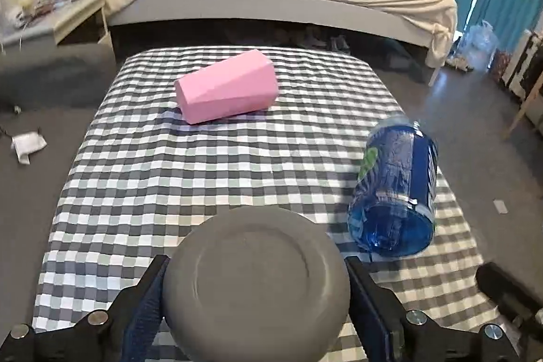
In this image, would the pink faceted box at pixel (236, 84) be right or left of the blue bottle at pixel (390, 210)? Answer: Left.
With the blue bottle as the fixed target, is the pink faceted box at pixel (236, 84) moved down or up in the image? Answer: Down.
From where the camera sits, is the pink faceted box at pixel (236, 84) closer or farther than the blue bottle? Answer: Farther.
